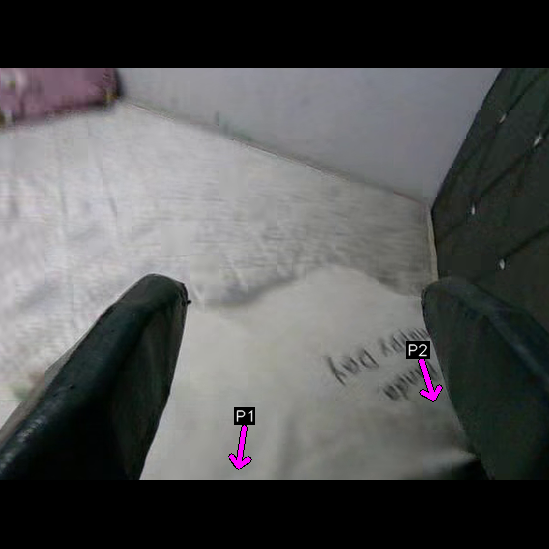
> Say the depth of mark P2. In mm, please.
387 mm
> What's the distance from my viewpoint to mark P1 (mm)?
277 mm
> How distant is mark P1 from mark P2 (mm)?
222 mm
